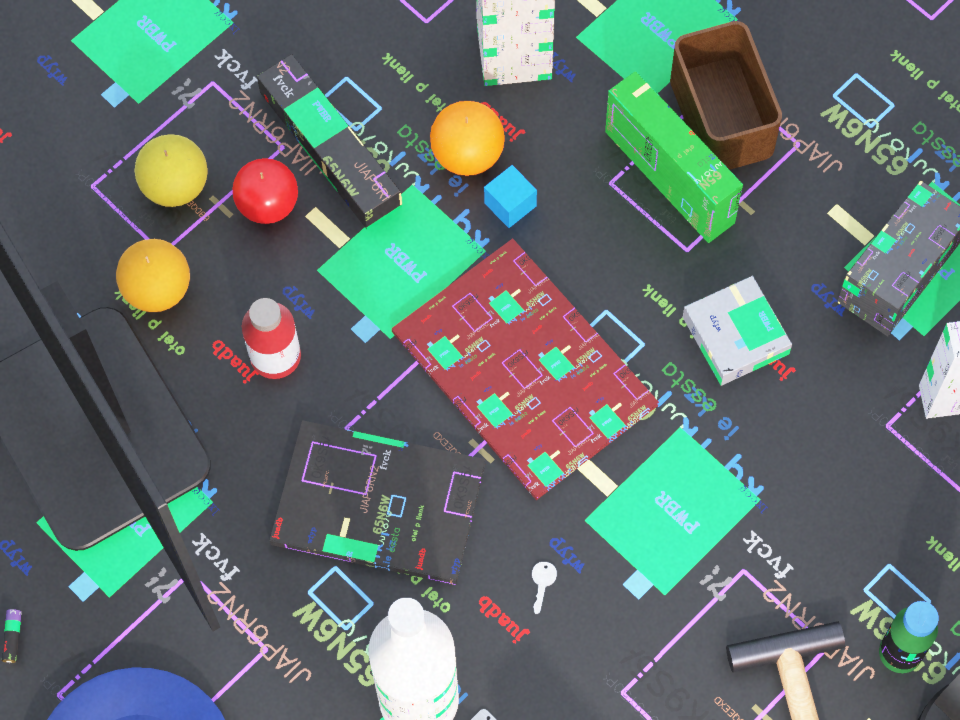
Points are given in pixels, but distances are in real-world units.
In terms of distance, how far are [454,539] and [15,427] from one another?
0.455 meters

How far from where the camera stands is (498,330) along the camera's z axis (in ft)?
7.835

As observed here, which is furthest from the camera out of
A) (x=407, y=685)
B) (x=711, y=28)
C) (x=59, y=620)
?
(x=711, y=28)

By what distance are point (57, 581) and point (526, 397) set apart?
0.496m

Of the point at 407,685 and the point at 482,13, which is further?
the point at 482,13

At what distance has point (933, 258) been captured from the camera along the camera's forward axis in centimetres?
234.3

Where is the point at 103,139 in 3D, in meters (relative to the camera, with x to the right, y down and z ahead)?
(-0.396, -0.232, 2.484)

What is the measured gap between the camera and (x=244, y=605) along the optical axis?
2296 millimetres

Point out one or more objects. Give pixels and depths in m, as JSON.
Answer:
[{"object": "bin", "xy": [726, 93], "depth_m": 2.492}, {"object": "battery", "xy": [11, 636], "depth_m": 2.272}]

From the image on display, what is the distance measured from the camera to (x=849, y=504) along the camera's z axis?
2.326m

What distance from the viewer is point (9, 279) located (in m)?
2.159

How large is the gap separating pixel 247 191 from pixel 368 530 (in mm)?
372

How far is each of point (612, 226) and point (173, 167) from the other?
45.4 centimetres

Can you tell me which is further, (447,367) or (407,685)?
(447,367)

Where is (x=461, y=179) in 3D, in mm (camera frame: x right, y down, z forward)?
(-19, -188, 2462)

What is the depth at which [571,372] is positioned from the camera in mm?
2370

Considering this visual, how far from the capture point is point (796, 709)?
7.309 ft

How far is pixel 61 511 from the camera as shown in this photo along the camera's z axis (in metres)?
2.323
